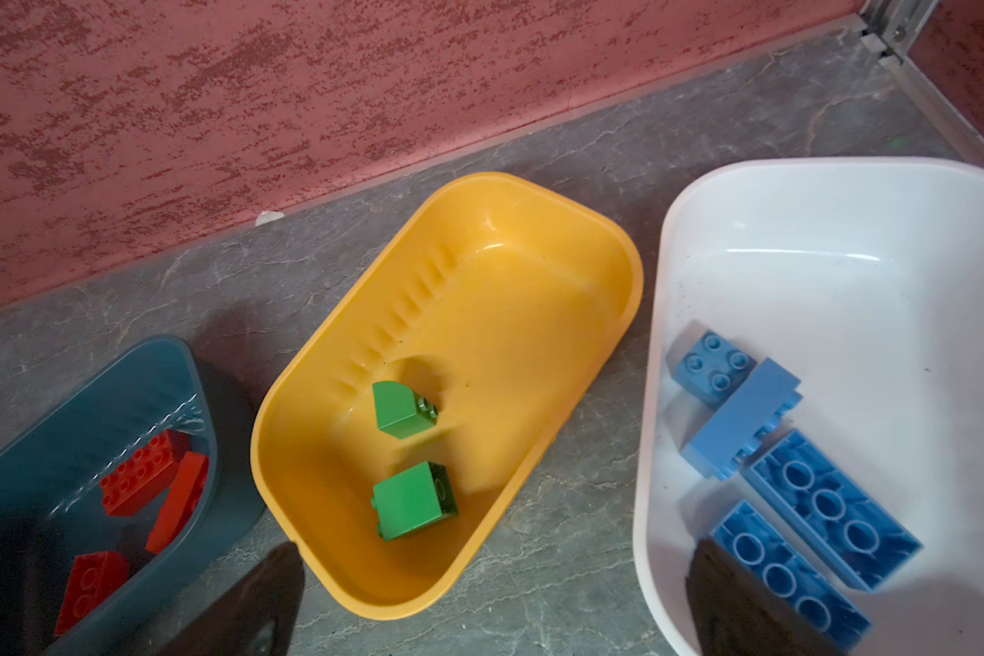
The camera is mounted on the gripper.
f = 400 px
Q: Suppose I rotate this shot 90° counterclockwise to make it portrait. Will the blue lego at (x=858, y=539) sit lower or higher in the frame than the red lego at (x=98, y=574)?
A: higher
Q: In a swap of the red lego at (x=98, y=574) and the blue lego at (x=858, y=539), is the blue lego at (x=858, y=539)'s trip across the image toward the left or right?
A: left
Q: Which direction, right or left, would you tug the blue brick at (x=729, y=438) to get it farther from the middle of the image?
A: right
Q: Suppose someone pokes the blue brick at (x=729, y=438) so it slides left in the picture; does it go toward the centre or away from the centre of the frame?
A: toward the centre
